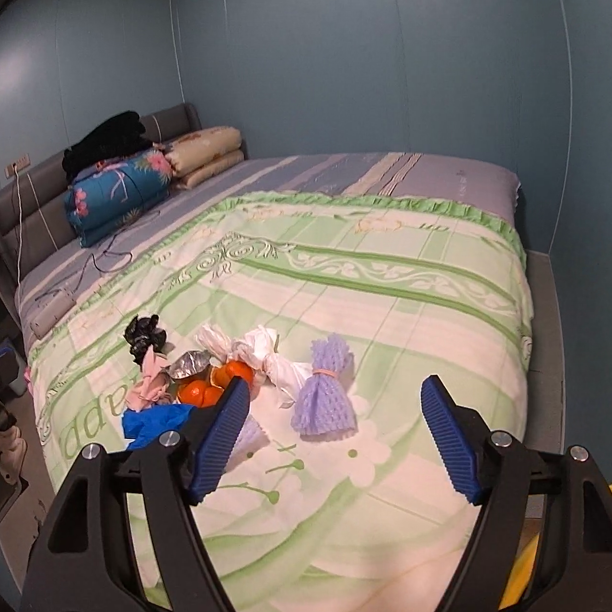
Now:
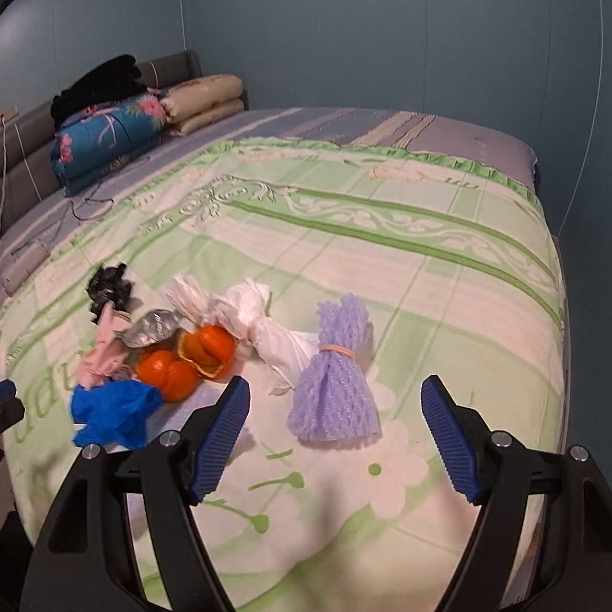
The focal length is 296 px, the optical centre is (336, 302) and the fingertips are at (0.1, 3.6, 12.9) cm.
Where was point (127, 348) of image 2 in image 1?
[169, 380]
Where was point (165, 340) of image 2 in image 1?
[199, 373]
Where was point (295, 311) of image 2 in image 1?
[296, 348]
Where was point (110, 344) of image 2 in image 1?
[155, 377]
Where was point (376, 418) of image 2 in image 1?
[353, 418]
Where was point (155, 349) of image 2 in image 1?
[191, 380]
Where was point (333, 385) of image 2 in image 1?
[321, 395]
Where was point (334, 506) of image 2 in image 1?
[324, 480]
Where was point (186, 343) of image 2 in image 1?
[215, 374]
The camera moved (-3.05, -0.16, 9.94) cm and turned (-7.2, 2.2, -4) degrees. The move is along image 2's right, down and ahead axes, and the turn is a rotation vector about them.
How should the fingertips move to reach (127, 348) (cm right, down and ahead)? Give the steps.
Same point in image 1: (169, 380)
Lens distortion: too large to triangulate
Estimated depth ≈ 25.1 cm
Right of the camera ≈ -22.1 cm
Down from the camera ≈ 4.9 cm
Offset = (right, down, depth) - fingertips = (-22.1, 4.9, 25.1) - (0.1, 3.6, 12.9) = (-22.2, 1.3, 12.2) cm
Between the fingers? no
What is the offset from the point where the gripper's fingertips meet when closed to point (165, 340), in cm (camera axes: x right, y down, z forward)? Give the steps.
Same point in image 1: (199, 373)
Lens distortion: too large to triangulate
Estimated depth ≈ 24.5 cm
Right of the camera ≈ -16.3 cm
Down from the camera ≈ 3.6 cm
Offset = (right, down, depth) - fingertips = (-16.3, 3.6, 24.5) - (0.1, 3.6, 12.9) = (-16.4, 0.0, 11.6) cm
Between the fingers? no
